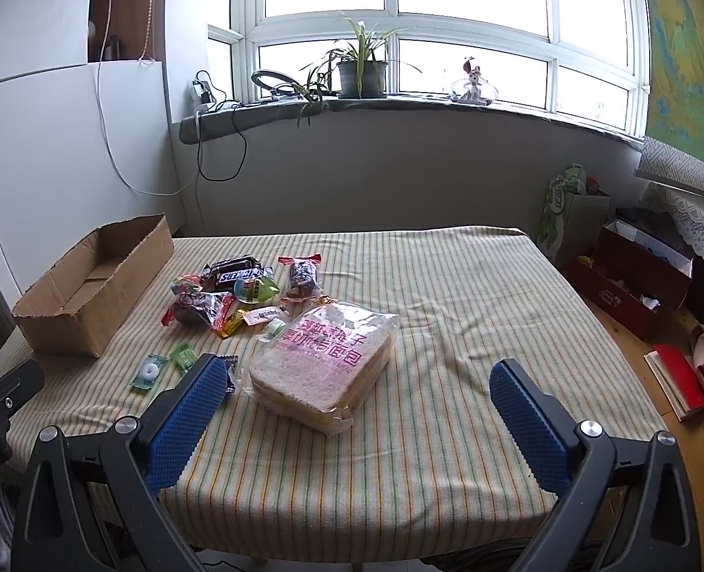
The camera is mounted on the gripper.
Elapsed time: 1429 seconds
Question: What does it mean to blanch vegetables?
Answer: Boil them briefly, then cool them in ice water.

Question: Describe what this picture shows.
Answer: Two gripper arms with blue pads reach over a table with a striped cloth, where wrapped snacks, a bag of bread and an open cardboard box sit in a room with a wide window.

Question: Checking: how far is the table seen at (458, 304) from my camera right now? A rough figure will do. Say it as you would aloud.
Answer: thirteen inches

Question: Would you say the surface at (375, 78) sits under 17 inches away from the camera? True or false?
Answer: false

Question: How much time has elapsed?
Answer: 1429 seconds

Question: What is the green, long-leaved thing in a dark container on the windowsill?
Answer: A potted plant.

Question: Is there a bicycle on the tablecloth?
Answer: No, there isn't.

